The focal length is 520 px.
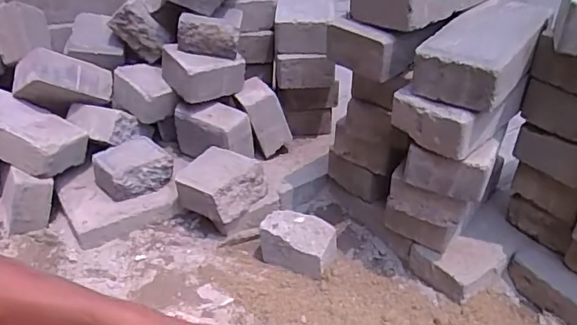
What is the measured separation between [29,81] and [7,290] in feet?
1.98

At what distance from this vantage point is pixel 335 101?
3.373 ft

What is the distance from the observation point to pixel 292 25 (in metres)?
0.86

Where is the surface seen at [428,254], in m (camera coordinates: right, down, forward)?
(0.209, 0.138, 0.782)

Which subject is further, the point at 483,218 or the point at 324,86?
the point at 324,86

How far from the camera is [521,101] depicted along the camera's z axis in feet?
2.24

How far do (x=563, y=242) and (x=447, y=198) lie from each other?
190 mm

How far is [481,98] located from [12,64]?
30.37 inches

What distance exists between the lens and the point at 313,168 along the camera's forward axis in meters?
0.94

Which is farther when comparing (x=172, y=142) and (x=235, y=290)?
(x=172, y=142)

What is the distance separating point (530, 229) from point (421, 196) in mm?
197

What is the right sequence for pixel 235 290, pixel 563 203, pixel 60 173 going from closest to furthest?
pixel 563 203 < pixel 235 290 < pixel 60 173

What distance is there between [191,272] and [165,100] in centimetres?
30.0

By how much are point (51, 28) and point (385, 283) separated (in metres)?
0.74

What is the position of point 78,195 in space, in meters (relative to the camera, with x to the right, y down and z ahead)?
(-0.356, 0.056, 0.890)

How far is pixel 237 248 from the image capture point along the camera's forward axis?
2.849 feet

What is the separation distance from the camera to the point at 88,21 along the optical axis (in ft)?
3.09

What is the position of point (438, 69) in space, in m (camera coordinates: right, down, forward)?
(0.175, -0.108, 0.610)

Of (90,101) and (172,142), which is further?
(172,142)

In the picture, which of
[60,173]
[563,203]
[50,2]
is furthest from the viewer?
[50,2]

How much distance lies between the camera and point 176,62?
2.908 ft

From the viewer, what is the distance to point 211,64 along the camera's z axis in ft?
2.85

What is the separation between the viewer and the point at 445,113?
2.044 ft
